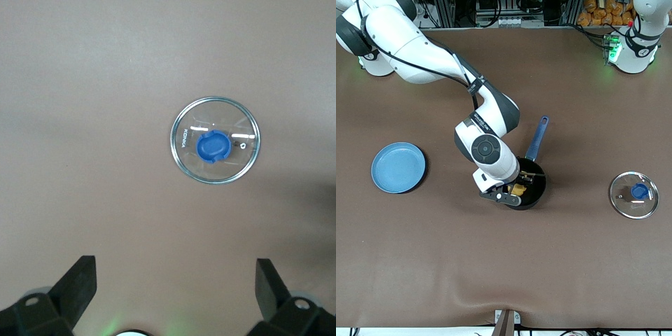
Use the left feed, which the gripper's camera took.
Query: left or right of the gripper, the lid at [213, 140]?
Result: Right.
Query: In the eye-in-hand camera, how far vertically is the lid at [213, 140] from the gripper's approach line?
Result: 9 cm up.
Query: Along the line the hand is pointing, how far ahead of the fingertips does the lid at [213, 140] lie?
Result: 33 cm.
